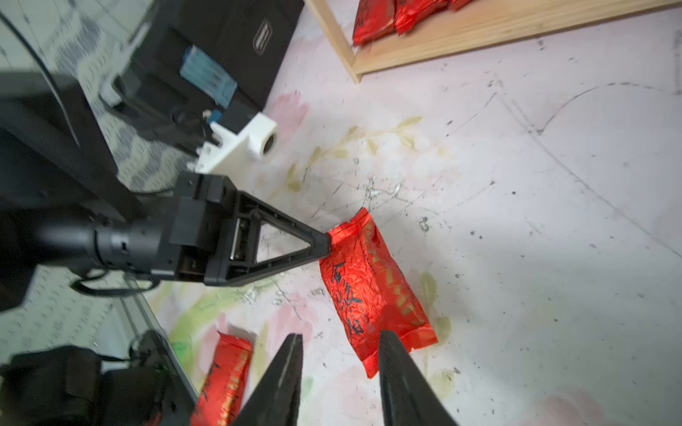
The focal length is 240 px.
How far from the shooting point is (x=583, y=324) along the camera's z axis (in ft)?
0.47

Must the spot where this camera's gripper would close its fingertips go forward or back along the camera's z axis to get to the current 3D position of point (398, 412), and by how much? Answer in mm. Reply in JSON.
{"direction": "back", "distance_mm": 25}

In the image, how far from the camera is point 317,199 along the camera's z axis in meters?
0.30

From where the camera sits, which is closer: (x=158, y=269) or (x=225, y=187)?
(x=158, y=269)

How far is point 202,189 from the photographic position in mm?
154

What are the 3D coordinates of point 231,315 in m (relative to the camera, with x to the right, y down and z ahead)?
(-0.137, 0.130, 0.308)

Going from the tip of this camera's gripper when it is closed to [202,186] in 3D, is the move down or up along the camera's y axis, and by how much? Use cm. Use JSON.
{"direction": "up", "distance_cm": 6.4}

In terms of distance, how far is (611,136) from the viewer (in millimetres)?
166

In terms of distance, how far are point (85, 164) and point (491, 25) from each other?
331 mm

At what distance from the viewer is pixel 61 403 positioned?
23.7 centimetres

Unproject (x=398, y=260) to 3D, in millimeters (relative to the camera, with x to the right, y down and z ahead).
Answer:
(56, 44, 216)

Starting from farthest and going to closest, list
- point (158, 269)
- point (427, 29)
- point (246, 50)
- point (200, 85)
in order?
point (246, 50) → point (200, 85) → point (427, 29) → point (158, 269)

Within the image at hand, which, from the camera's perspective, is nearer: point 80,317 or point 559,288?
point 559,288

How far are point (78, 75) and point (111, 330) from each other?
0.45 meters

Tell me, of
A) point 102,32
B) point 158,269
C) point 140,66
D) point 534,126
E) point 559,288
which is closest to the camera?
point 158,269

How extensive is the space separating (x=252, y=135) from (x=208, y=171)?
4.4 cm

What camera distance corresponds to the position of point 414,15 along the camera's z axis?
25.8cm

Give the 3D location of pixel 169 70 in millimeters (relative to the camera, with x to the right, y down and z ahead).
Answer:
(-224, -172, 319)

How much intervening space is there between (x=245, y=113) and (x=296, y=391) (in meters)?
0.19

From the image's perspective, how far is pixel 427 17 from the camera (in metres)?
0.27

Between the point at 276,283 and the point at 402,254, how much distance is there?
0.16 m

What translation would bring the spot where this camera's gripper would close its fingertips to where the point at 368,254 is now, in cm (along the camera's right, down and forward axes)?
(2.1, -2.0, 7.4)

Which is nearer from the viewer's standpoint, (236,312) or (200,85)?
(236,312)

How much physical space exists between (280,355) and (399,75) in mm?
308

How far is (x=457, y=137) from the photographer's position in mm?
226

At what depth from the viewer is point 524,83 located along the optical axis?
21.0 centimetres

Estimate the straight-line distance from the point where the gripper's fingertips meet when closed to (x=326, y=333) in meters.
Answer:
0.15
